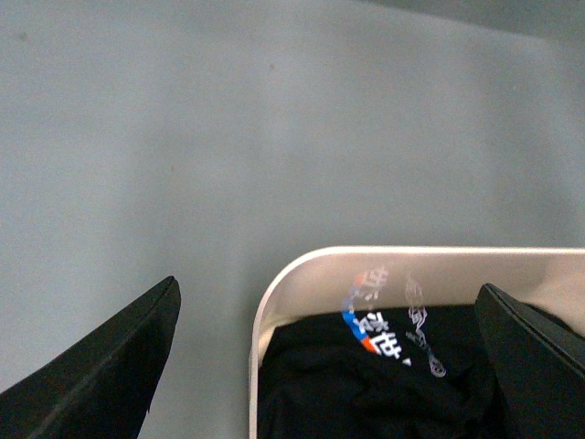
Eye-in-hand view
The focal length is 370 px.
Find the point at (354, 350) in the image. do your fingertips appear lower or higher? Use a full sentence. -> The fingertips are higher in the image.
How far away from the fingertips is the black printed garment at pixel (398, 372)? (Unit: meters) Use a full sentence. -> The separation between the fingertips and the black printed garment at pixel (398, 372) measures 0.334 meters.
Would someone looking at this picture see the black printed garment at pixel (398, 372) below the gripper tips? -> Yes.
